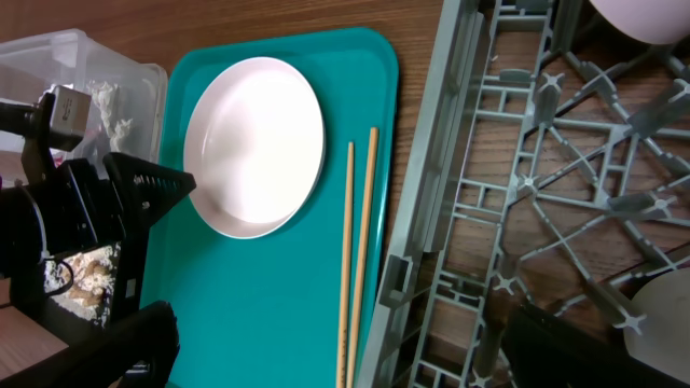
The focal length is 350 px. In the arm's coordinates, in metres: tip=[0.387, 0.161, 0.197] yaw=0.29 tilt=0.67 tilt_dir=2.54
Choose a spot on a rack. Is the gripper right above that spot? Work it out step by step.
Rack: at (540, 194)
Going straight down, the gripper lands at: (455, 255)
Gap right in the image ≈ 0.059 m
Gap up in the image ≈ 0.046 m
Image right, in the arm's axes = (cos(yaw), sin(yaw)) = (cos(0.29), sin(0.29)) = (0.958, 0.286)
Image up, in the arm's axes = (-sin(yaw), cos(yaw)) = (-0.286, 0.958)
Move = gap right × image right + gap up × image up = 0.059 × (0.958, 0.286) + 0.046 × (-0.286, 0.958) = (0.043, 0.061) m
Target = tip + move = (0.387, 0.161) + (0.043, 0.061) = (0.430, 0.222) m
Distance to move = √(0.043² + 0.061²) = 0.075 m
Lined up (within 0.02 m)? 0.075 ≥ 0.02, so no
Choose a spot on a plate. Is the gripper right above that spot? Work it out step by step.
Plate: at (257, 146)
Going straight down, the gripper lands at: (455, 255)
Gap right in the image ≈ -0.199 m
Gap up in the image ≈ 0.102 m
Image right, in the arm's axes = (cos(yaw), sin(yaw)) = (cos(0.29), sin(0.29)) = (0.958, 0.286)
Image up, in the arm's axes = (-sin(yaw), cos(yaw)) = (-0.286, 0.958)
Move = gap right × image right + gap up × image up = -0.199 × (0.958, 0.286) + 0.102 × (-0.286, 0.958) = (-0.220, 0.041) m
Target = tip + move = (0.387, 0.161) + (-0.220, 0.041) = (0.167, 0.202) m
Distance to move = √((-0.220)² + 0.041²) = 0.224 m
Lined up (within 0.02 m)? 0.224 ≥ 0.02, so no
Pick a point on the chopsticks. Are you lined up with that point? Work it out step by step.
Chopsticks: at (361, 246)
Going straight down, the gripper lands at: (455, 255)
Gap right in the image ≈ -0.078 m
Gap up in the image ≈ 0.004 m
Image right, in the arm's axes = (cos(yaw), sin(yaw)) = (cos(0.29), sin(0.29)) = (0.958, 0.286)
Image up, in the arm's axes = (-sin(yaw), cos(yaw)) = (-0.286, 0.958)
Move = gap right × image right + gap up × image up = -0.078 × (0.958, 0.286) + 0.004 × (-0.286, 0.958) = (-0.076, -0.018) m
Target = tip + move = (0.387, 0.161) + (-0.076, -0.018) = (0.311, 0.143) m
Distance to move = √((-0.076)² + (-0.018)²) = 0.078 m
Lined up (within 0.02 m)? 0.078 ≥ 0.02, so no
